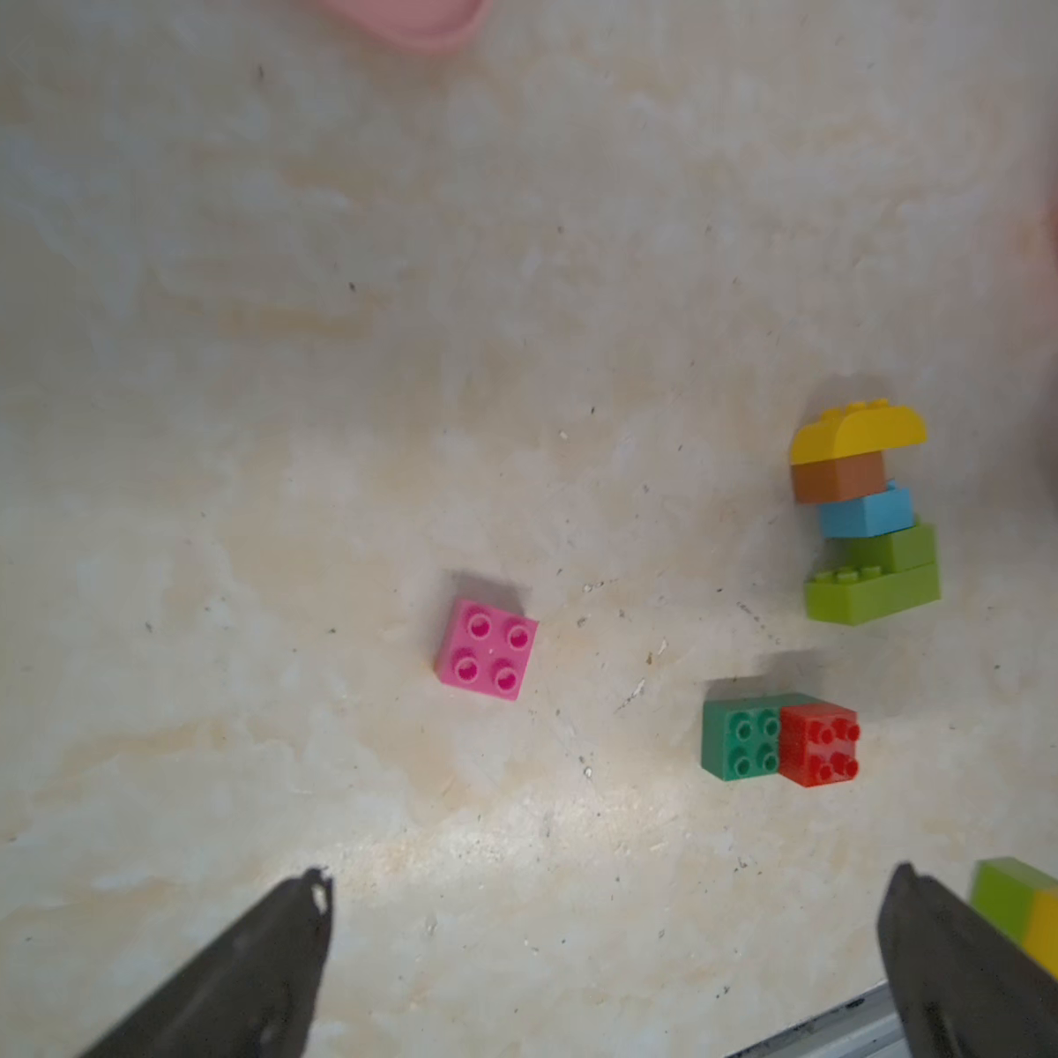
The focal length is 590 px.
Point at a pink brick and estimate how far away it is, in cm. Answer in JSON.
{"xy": [485, 644], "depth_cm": 23.2}
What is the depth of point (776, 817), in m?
0.32
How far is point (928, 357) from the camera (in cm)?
34.1
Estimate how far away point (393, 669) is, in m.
0.24
